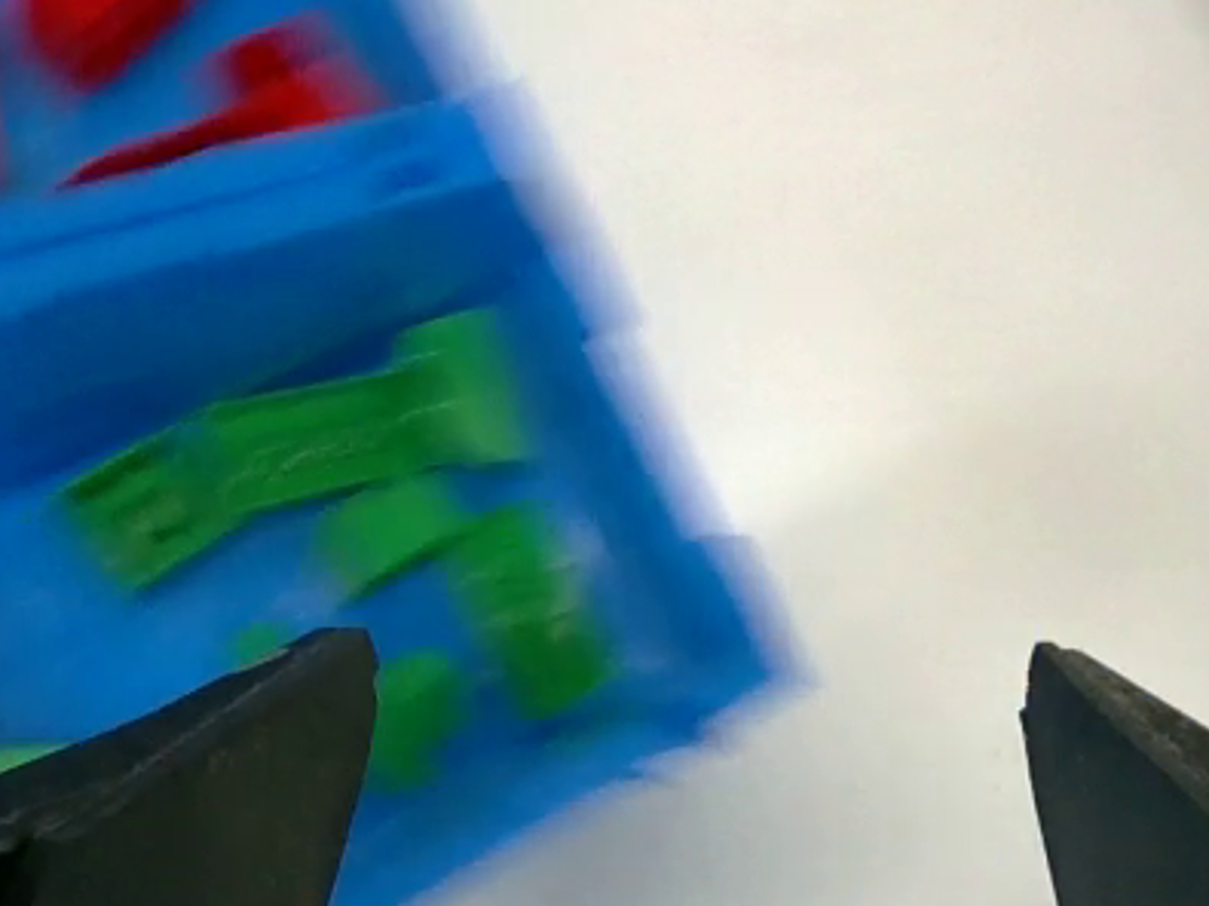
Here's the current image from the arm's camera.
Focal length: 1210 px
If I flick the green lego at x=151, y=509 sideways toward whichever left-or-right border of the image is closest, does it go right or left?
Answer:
Left
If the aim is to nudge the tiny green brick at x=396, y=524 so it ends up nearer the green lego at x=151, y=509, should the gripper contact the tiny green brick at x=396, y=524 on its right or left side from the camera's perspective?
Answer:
Right
